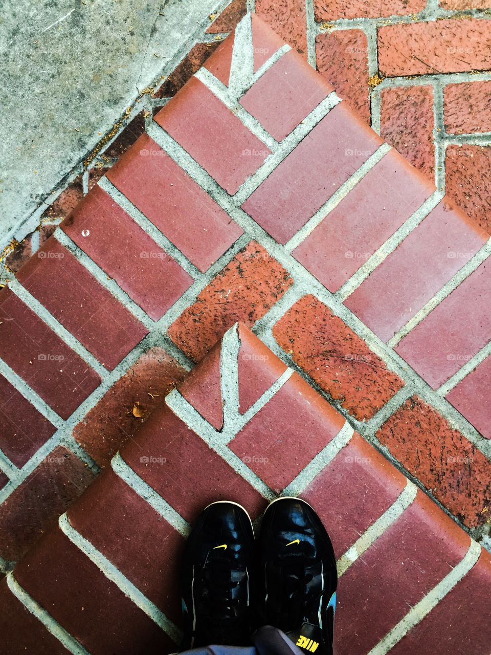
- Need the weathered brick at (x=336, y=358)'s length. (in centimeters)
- 18.4 cm
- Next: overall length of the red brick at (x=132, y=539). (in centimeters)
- 20.9 cm
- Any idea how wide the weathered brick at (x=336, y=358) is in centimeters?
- 8.6 cm
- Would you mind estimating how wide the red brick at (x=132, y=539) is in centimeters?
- 8.8 cm
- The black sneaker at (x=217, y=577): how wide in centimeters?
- 8.9 cm
